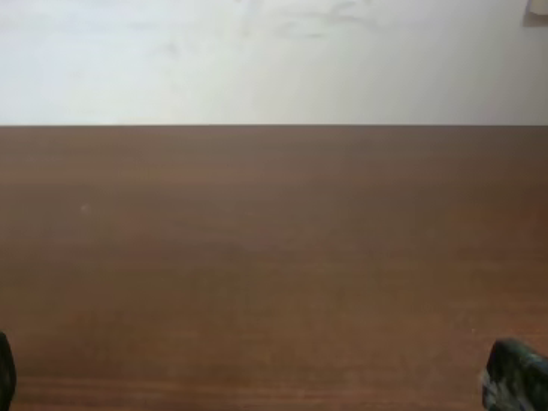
Q1. For this image, determine the depth of the spot at (532, 380).
A1. 3.3 inches

Q2. Give an estimate of the distance between the spot at (517, 263) and the spot at (136, 133).
A2. 17.1 inches

Q3. Which object has the greater depth, the spot at (256, 198) or the spot at (517, 263)?
A3. the spot at (256, 198)

Q4. Which of the spot at (526, 311) and the spot at (136, 133) is at the front, depth-wise?
A4. the spot at (526, 311)

Q5. Depth to the spot at (393, 310), please.
A5. 13.8 inches

Q6. Depth estimate for the spot at (247, 360), please.
A6. 12.1 inches

